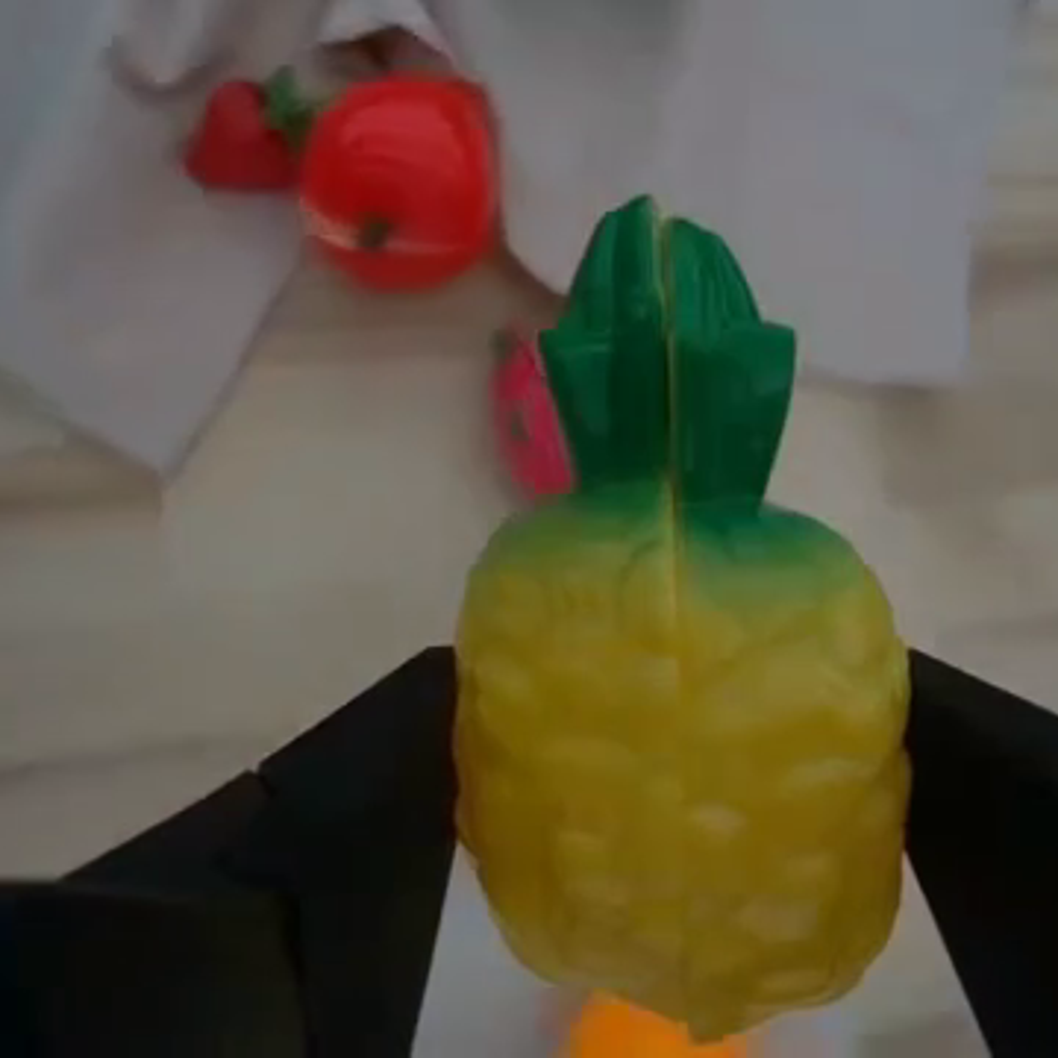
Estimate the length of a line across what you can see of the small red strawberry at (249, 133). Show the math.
Real size ~ 3.0 cm
Endpoints: (249, 83), (249, 189)
Apparent size = 189 - 83 = 106 px
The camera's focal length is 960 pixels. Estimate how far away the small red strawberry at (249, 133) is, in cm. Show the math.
Distance = focal length * real size / apparent size = 960 * 3.0 / 106 = 27.2 cm
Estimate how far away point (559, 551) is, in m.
0.09
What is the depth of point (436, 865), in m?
0.09
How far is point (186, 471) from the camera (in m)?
0.29
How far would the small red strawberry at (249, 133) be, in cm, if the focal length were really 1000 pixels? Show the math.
Distance = focal length * real size / apparent size = 1000 * 3.0 / 106 = 28.3 cm
